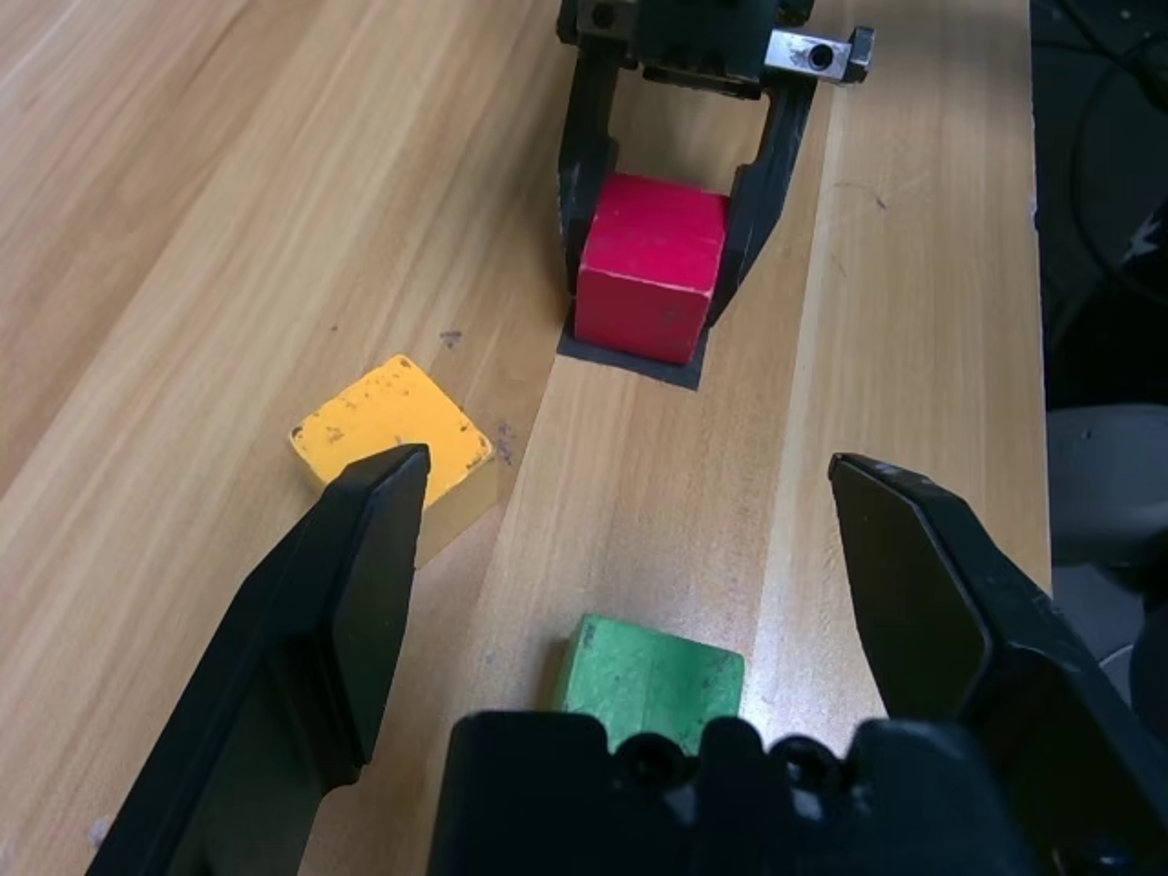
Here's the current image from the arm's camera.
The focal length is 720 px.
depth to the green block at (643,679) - 16.0 cm
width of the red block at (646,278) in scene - 3.9 cm
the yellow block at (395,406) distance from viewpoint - 18.4 cm
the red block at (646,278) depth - 20.8 cm
